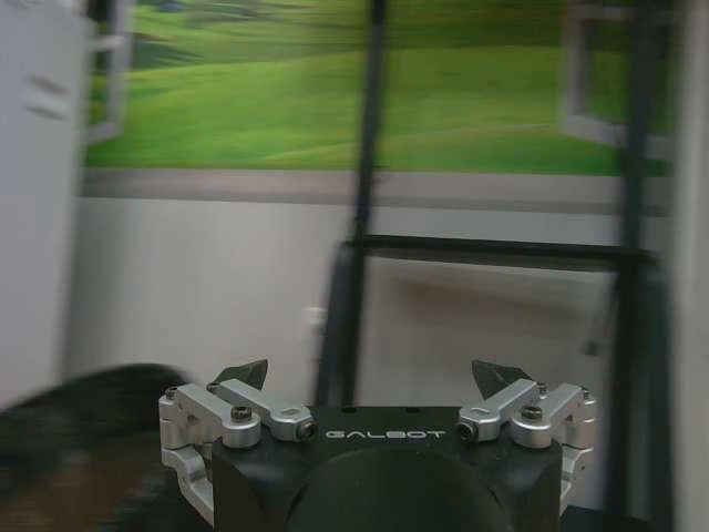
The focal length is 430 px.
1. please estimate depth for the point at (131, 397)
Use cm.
approximately 40.2 cm
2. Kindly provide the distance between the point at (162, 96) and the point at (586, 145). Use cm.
approximately 109.9 cm
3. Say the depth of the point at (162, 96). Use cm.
approximately 120.9 cm
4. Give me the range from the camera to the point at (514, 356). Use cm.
approximately 96.3 cm
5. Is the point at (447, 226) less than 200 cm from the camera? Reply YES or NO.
YES
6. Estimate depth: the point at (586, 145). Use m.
approximately 0.948 m
